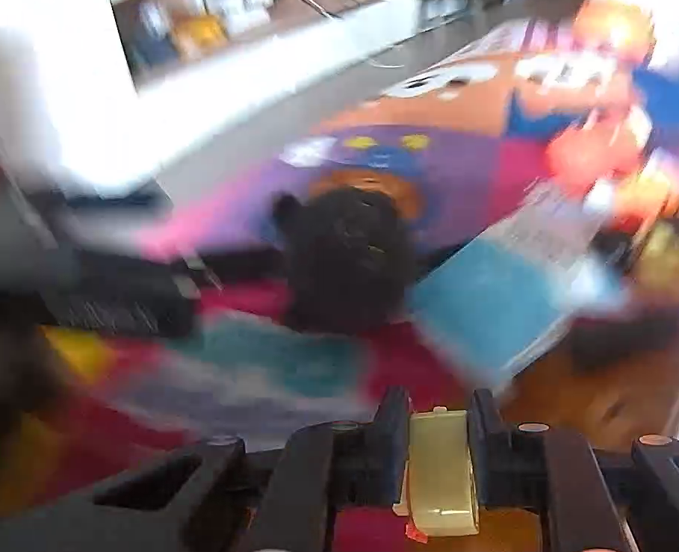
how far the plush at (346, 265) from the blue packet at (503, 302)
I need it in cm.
It's about 7.9 centimetres.

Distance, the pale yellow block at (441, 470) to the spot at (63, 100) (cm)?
Approximately 159.5 centimetres.

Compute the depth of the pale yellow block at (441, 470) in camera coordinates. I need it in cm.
I'd say 10.9 centimetres.

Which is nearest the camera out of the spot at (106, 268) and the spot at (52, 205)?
the spot at (106, 268)

